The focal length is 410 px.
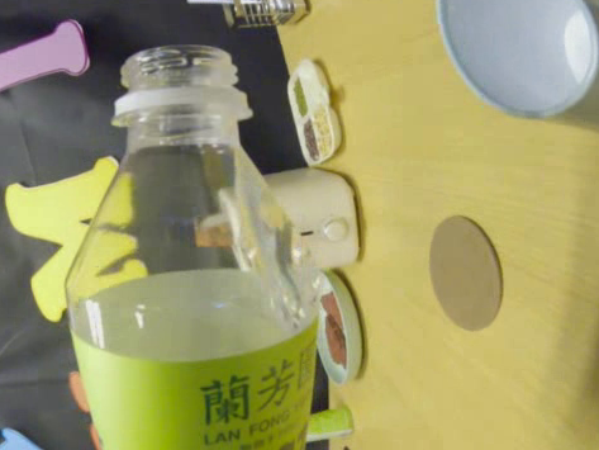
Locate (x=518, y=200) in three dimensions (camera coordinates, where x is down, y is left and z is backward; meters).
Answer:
(-0.030, -0.166, -0.275)

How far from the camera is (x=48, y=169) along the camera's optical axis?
703mm

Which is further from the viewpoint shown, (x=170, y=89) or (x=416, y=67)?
(x=416, y=67)

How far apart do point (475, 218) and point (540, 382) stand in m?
0.164

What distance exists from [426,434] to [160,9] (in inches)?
36.90

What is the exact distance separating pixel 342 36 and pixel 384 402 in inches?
24.79

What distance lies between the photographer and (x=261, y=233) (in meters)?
0.083

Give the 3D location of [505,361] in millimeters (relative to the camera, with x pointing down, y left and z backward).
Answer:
(118, -183, -298)

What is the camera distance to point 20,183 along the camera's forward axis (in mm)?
695

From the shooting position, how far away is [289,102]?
75.5cm

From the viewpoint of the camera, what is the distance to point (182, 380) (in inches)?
2.66

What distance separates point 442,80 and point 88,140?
650 millimetres

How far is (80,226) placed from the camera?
73.8cm

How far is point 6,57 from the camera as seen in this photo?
62.6 centimetres

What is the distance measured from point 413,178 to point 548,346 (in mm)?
254

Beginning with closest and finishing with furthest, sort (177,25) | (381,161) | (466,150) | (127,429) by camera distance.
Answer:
(127,429)
(466,150)
(381,161)
(177,25)

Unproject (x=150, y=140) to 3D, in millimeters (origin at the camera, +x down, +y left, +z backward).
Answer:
(-23, 32, -86)

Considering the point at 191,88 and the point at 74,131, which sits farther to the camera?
the point at 74,131

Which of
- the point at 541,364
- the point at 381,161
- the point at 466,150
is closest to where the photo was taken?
the point at 541,364

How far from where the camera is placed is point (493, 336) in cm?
32.0

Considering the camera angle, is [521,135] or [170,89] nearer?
[170,89]

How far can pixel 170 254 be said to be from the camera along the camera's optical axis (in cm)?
7.5

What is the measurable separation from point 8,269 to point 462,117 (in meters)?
0.892
